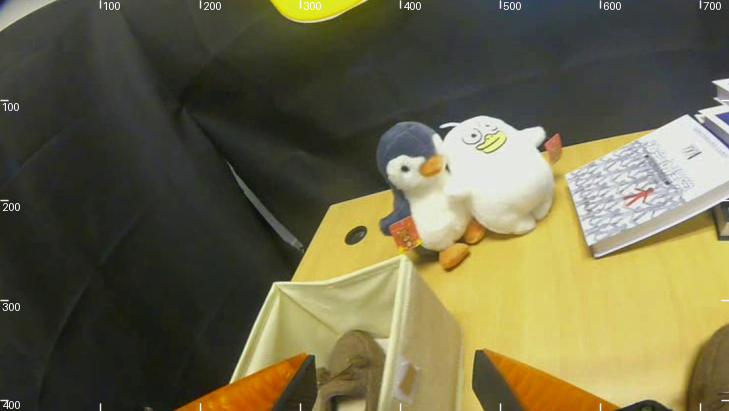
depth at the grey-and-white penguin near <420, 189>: 44 cm
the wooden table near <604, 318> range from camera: 27 cm
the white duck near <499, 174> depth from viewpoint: 40 cm
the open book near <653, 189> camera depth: 29 cm
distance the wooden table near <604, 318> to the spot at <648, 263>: 10 cm
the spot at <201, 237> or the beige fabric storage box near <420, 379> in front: the beige fabric storage box near <420, 379>
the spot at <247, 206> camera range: 98 cm
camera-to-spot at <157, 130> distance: 77 cm
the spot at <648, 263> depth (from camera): 28 cm
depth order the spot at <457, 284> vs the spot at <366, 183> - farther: the spot at <366, 183>
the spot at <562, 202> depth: 44 cm
